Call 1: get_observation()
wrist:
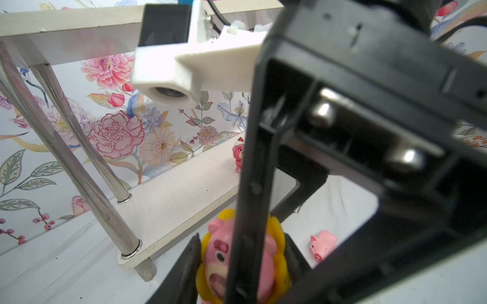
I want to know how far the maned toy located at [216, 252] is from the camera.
Looks like 2.9 inches.
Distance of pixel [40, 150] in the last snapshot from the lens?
About 17.8 inches from the camera.
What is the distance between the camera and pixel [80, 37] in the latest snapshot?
Depth: 7.7 inches.
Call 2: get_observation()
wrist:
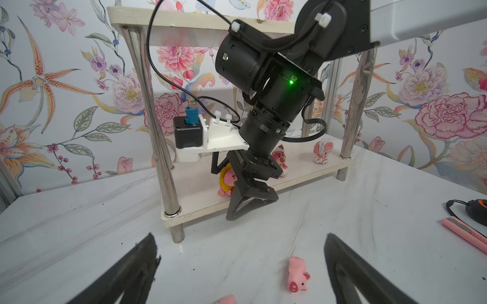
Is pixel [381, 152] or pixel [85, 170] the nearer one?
Looks like pixel [85, 170].
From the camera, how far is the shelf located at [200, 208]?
Depth: 12.6 inches.
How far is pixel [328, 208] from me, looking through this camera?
15.9 inches or so.
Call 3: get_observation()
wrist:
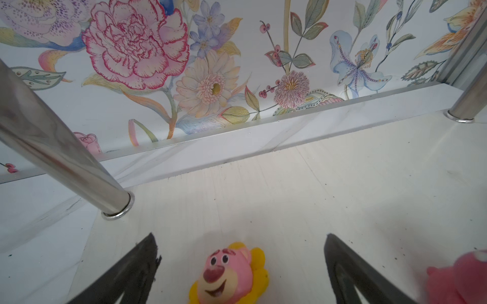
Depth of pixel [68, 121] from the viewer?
Estimated at 12.3 inches.
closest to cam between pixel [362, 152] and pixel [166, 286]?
That would be pixel [166, 286].
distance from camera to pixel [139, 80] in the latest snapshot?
12.0 inches, roughly.
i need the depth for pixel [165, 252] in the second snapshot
Maybe 12.3 inches.
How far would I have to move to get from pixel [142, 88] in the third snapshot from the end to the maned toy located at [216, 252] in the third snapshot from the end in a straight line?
Around 3.5 inches.
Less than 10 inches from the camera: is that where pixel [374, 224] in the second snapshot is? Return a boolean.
false
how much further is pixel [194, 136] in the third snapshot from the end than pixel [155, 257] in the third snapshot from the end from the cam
Pixel [194, 136] in the third snapshot from the end sits 14.4 inches further back.
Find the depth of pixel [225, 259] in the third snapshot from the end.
It's 2.9 inches away.
